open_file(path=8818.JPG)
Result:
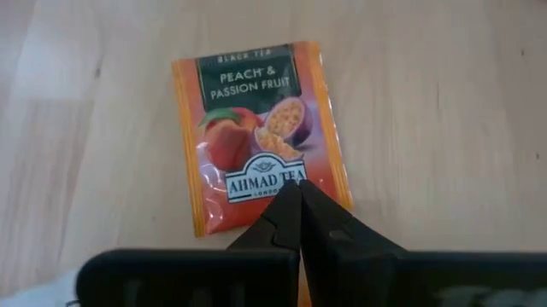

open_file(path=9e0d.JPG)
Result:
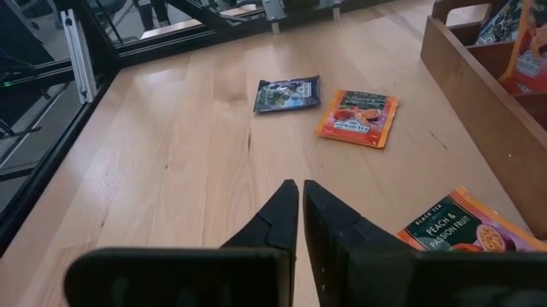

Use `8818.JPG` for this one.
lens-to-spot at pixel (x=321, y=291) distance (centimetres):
7.3
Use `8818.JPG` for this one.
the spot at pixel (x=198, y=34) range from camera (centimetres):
13.8
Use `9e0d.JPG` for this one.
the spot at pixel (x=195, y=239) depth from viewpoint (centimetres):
21.2
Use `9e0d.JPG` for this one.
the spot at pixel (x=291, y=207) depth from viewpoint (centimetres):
8.3
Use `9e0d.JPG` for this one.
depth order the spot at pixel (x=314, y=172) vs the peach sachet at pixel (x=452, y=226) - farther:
spot at pixel (x=314, y=172)
